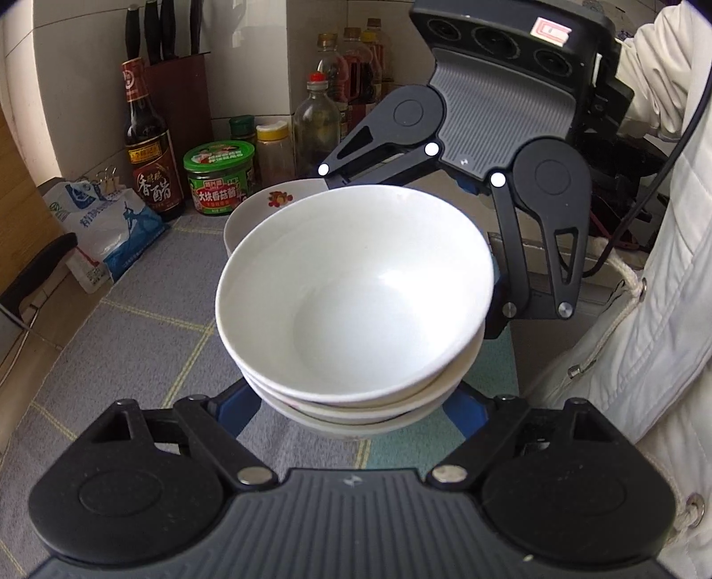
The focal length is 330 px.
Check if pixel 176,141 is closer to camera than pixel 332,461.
No
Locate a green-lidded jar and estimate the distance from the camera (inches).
220,178, 15 in
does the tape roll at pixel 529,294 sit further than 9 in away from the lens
Tape roll not visible
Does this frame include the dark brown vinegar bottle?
Yes
